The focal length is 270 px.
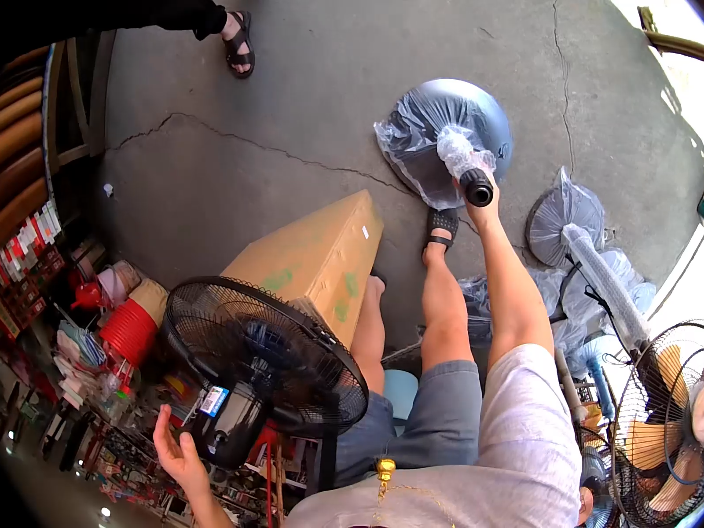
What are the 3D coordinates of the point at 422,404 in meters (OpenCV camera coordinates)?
(0.142, 0.287, 0.487)

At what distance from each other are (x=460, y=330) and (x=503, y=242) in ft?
0.87

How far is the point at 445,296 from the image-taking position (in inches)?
26.06

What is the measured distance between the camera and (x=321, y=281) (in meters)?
0.46

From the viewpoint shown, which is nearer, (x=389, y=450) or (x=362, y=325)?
(x=389, y=450)

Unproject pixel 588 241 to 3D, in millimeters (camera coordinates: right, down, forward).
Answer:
(748, -74, 610)

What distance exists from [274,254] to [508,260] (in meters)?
0.56

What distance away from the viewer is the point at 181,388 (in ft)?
6.56

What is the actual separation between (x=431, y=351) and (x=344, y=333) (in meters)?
0.21

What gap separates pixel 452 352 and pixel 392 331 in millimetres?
764

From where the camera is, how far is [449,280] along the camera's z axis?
71.7cm

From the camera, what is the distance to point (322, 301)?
0.44m

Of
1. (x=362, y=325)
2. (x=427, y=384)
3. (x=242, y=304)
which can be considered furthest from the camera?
(x=362, y=325)

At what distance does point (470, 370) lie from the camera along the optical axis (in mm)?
480

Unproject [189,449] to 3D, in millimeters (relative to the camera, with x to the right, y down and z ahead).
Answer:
(-217, 238, 242)

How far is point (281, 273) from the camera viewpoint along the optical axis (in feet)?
1.87

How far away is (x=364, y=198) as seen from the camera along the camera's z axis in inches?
31.56

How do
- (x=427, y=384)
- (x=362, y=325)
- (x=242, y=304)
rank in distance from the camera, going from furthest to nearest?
1. (x=362, y=325)
2. (x=427, y=384)
3. (x=242, y=304)

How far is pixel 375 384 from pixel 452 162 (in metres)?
0.57

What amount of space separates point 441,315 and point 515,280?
0.31 metres

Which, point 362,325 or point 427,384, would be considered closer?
point 427,384

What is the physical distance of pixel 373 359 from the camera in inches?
28.87
